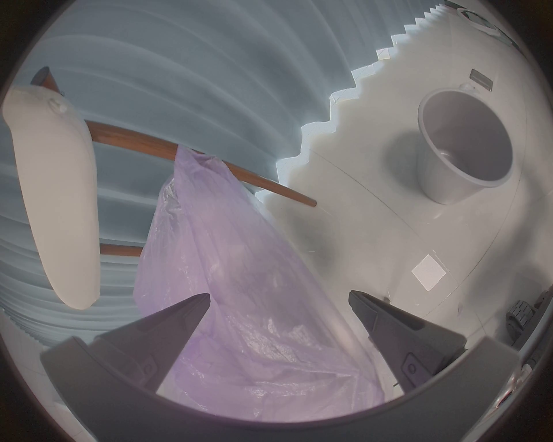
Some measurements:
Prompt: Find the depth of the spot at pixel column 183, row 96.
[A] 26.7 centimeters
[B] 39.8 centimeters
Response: [A] 26.7 centimeters

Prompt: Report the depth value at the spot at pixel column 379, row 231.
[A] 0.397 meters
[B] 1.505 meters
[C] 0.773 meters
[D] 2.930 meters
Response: [A] 0.397 meters

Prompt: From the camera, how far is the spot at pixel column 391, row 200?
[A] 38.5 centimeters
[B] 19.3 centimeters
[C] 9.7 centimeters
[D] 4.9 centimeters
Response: [A] 38.5 centimeters

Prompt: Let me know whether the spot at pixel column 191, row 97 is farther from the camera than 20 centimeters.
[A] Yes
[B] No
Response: [A] Yes

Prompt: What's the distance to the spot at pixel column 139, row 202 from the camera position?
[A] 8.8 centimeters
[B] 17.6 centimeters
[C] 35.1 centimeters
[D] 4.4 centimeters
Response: [C] 35.1 centimeters

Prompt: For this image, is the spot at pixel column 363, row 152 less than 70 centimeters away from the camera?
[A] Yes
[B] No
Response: [A] Yes

